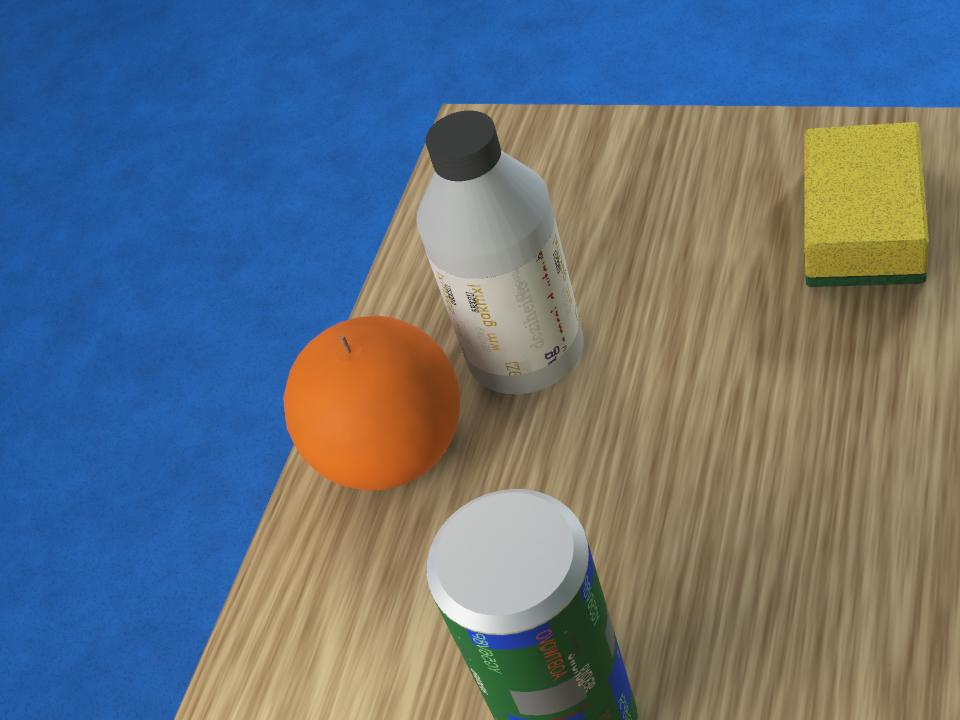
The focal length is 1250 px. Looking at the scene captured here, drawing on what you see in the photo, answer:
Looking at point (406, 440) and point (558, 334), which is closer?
point (406, 440)

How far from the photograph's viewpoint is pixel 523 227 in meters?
0.54

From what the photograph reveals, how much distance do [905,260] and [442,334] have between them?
230 mm

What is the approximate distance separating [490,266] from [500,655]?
0.20 meters

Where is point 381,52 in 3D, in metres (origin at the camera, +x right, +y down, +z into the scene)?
(-0.153, -0.476, 1.939)

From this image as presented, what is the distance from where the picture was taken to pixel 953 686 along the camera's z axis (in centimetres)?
47.5

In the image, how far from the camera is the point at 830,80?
1671mm

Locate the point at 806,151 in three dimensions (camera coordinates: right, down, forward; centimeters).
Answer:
(16.5, -10.6, 63.5)

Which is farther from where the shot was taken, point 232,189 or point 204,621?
point 232,189

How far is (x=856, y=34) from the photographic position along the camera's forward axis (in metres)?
1.72

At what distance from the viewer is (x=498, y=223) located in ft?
1.76

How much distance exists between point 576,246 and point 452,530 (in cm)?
29.1

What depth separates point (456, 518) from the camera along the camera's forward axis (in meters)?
0.41

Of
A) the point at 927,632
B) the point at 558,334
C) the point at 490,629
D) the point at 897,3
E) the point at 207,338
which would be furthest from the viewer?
the point at 897,3

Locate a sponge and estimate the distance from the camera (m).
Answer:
(864,206), 0.601 m

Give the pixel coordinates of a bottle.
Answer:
(497, 259)

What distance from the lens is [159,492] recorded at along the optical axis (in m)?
1.47

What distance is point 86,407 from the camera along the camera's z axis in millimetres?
1589

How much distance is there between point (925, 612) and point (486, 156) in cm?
25.5
